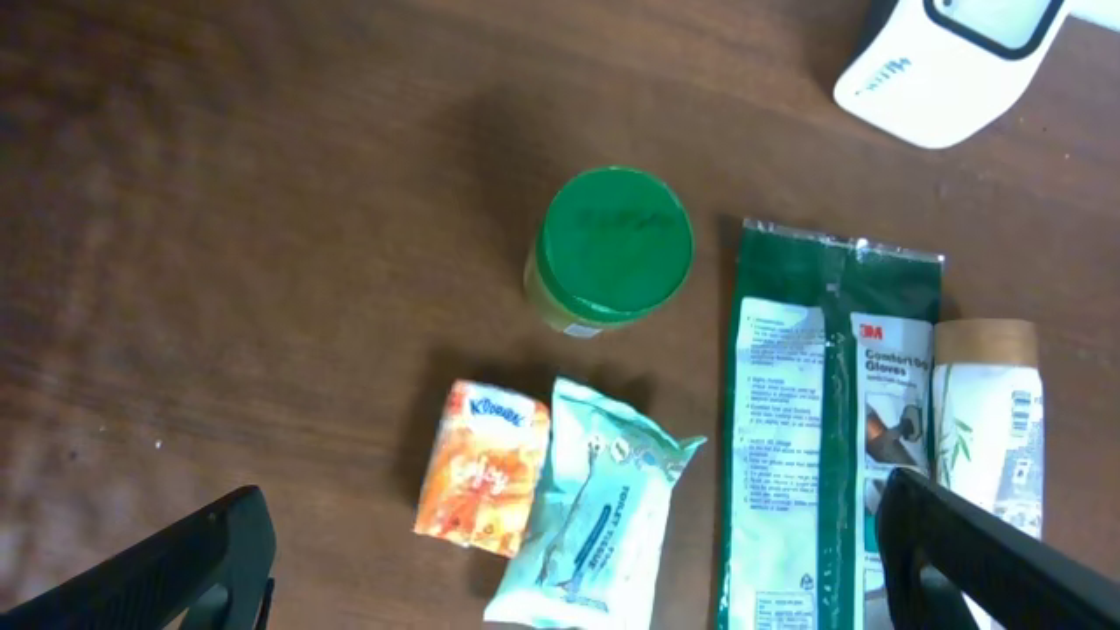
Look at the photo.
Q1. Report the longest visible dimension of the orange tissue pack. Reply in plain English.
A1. The real-world length of the orange tissue pack comes to approximately 0.075 m.

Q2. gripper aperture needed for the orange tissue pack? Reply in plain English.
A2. The orange tissue pack is approximately 0.052 m in width.

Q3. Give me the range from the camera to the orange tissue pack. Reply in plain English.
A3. The depth of the orange tissue pack is 0.276 m.

